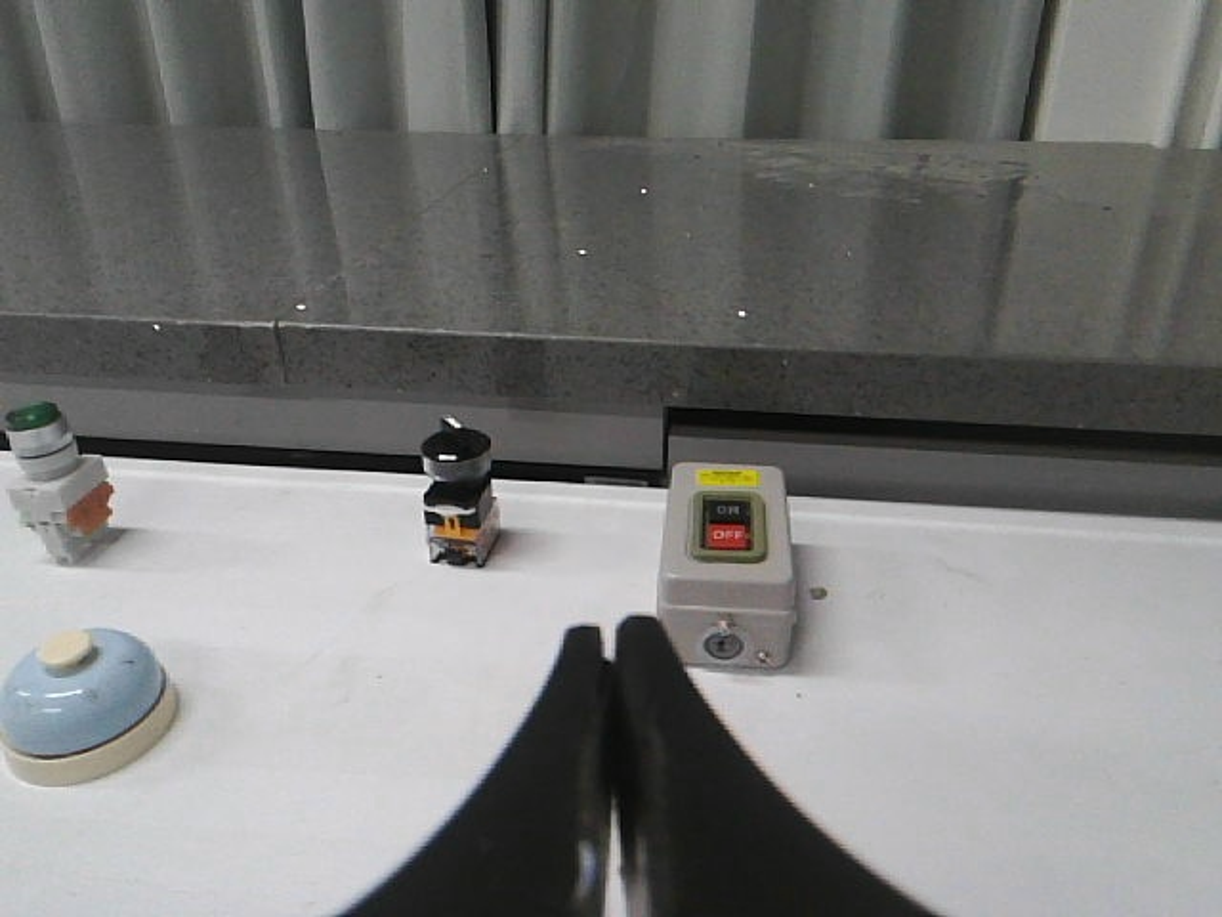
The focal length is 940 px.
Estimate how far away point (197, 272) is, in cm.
61.5
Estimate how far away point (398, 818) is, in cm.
35.3
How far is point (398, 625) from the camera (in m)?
0.451
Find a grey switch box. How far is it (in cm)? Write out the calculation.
Location: (728, 591)
Endpoints: (661, 565), (791, 565)
Span in pixels = 791 - 661 = 130 px
Physical span ≈ 5.6 cm
Distance from the camera = focal length · physical span / span in pixels = 940 · 5.6 / 130 = 40.5 cm
